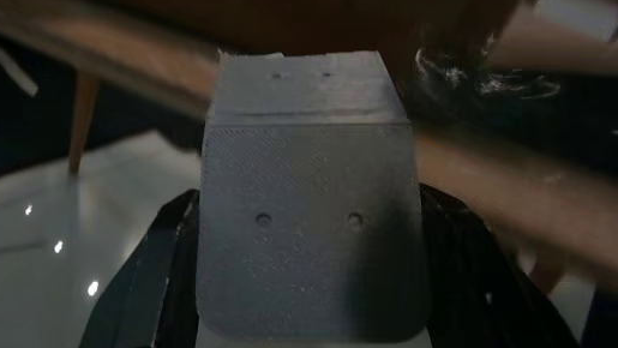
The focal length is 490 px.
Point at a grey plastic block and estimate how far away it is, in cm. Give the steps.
Pixel: (313, 243)
Endpoints: (201, 196), (418, 196)
Size in pixels = 418 - 201 = 217 px
Physical size ~ 4.1 cm
Distance = focal length * physical size / size in pixels = 490 * 4.1 / 217 = 9.3 cm
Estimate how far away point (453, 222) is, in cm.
8.3
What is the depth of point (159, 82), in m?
0.291
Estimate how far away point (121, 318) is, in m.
0.071
